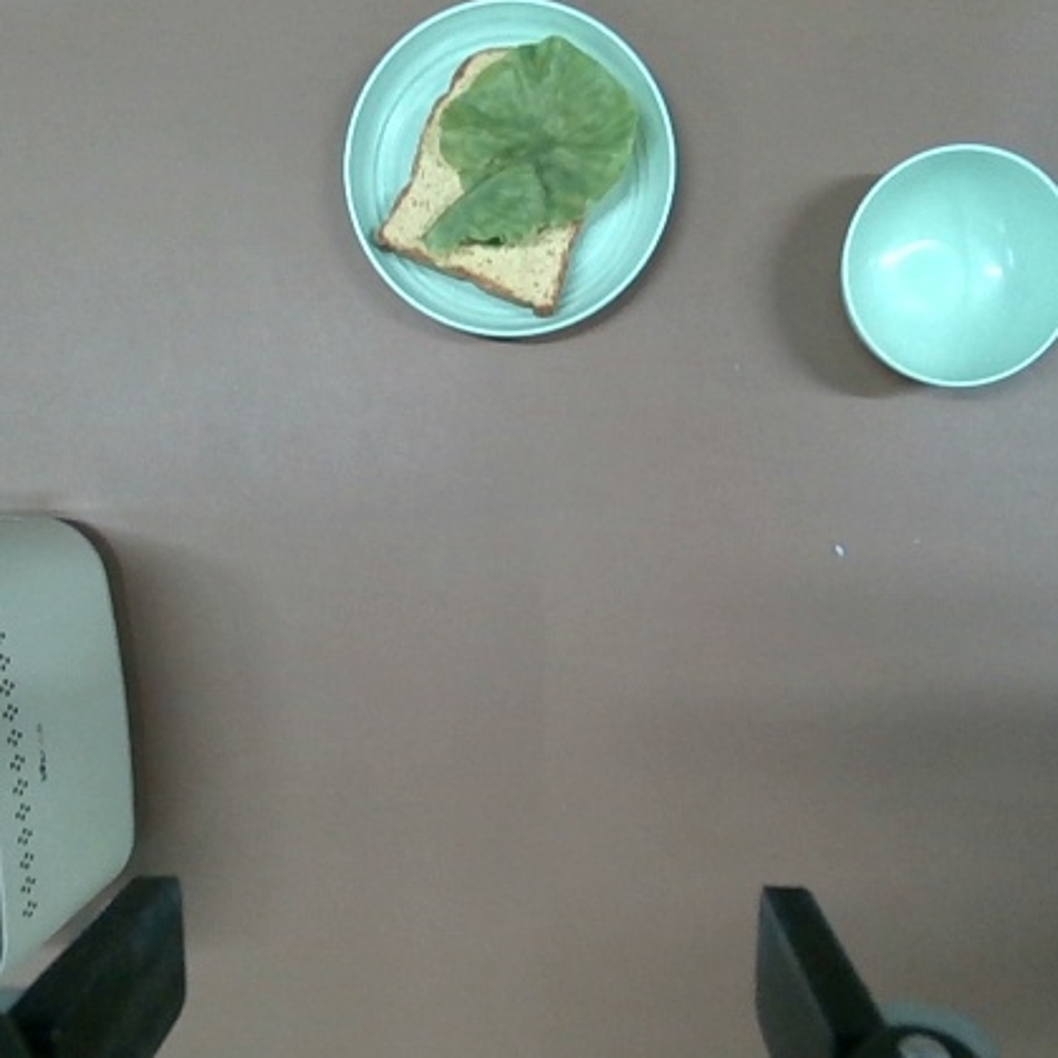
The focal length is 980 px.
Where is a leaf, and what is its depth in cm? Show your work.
Pixel: (539, 140)
Opposite edges: (429, 247), (604, 72)
Size in pixels = sqrt((604 - 429)**2 + (247 - 72)**2) = 247 px
Physical size ~ 14.7 cm
Distance = focal length * physical size / size in pixels = 980 * 14.7 / 247 = 58.3 cm
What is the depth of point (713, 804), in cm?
63.9
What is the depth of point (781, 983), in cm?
13.5
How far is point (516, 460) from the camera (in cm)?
62.4
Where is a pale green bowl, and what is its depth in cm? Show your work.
Pixel: (960, 266)
Opposite edges: (962, 145), (962, 385)
Size in pixels = 385 - 145 = 240 px
Physical size ~ 13.6 cm
Distance = focal length * physical size / size in pixels = 980 * 13.6 / 240 = 55.5 cm
